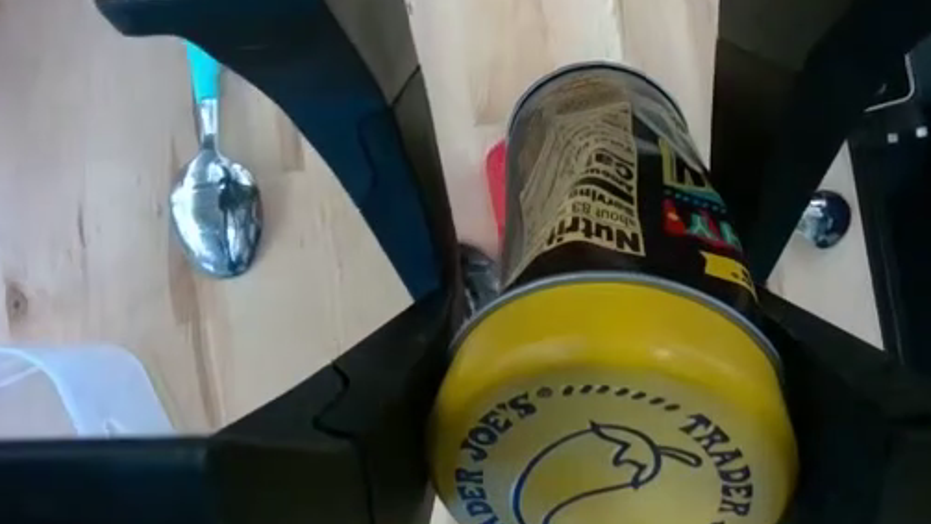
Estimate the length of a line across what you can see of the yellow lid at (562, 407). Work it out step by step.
Real span ~ 4.2 cm
Opposite edges: (435, 407), (783, 407)
Apparent span = 783 - 435 = 348 px
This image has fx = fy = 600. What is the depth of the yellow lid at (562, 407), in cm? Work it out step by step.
Distance from the camera = focal length * real span / apparent span = 600 * 4.2 / 348 = 7.2 cm
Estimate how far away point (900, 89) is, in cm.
33.0
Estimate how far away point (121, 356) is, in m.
0.27
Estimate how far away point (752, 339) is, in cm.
7.3
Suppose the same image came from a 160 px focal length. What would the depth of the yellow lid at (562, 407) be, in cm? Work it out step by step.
Distance from the camera = focal length * real span / apparent span = 160 * 4.2 / 348 = 1.9 cm
